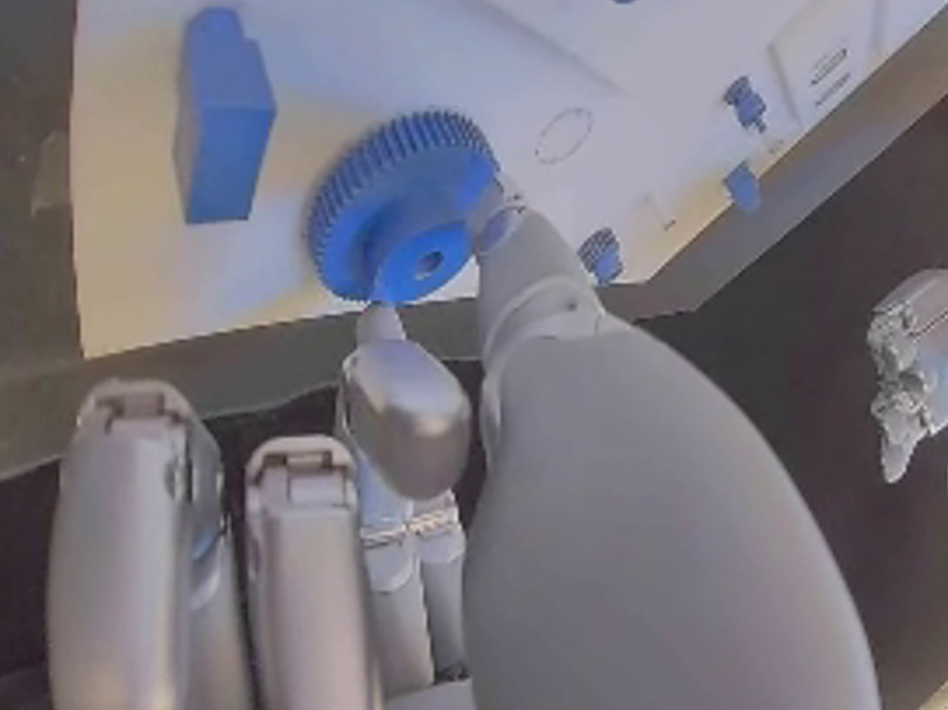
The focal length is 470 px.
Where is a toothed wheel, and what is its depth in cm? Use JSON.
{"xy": [404, 211], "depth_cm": 11.8}
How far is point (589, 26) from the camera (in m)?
0.099
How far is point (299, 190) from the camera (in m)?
0.111
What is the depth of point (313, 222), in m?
0.119
